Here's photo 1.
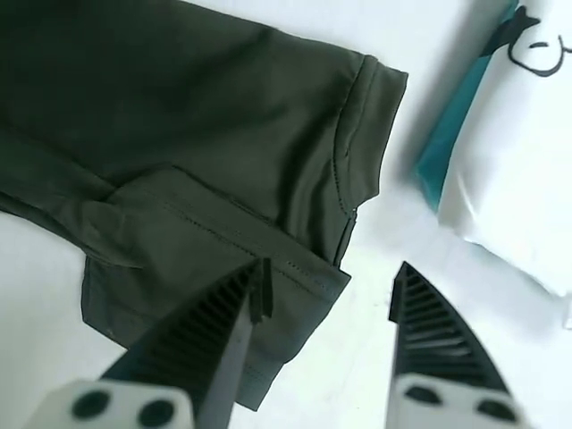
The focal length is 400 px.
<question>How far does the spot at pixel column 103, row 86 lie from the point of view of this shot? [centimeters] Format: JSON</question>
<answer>{"answer_cm": 21}</answer>
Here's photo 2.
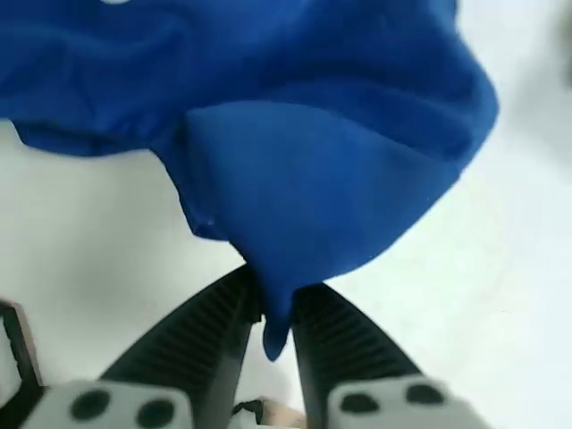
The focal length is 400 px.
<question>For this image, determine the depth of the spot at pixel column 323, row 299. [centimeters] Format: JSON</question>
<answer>{"answer_cm": 12}</answer>
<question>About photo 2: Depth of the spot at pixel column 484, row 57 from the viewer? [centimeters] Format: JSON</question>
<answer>{"answer_cm": 21}</answer>
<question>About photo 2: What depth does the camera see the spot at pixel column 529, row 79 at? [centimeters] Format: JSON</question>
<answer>{"answer_cm": 21}</answer>
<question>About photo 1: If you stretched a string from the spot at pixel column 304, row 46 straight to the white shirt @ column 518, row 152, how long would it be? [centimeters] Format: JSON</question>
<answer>{"answer_cm": 12}</answer>
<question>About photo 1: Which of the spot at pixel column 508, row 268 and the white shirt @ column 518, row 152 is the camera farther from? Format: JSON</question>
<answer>{"answer": "spot at pixel column 508, row 268"}</answer>
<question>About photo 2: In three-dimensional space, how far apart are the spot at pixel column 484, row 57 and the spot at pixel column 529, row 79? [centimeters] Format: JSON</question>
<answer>{"answer_cm": 3}</answer>
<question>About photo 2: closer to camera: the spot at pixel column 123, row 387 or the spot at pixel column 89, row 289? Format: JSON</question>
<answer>{"answer": "spot at pixel column 123, row 387"}</answer>
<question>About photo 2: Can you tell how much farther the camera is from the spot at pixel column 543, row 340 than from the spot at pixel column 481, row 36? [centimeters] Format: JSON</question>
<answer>{"answer_cm": 4}</answer>
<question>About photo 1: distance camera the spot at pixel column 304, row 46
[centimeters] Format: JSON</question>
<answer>{"answer_cm": 22}</answer>
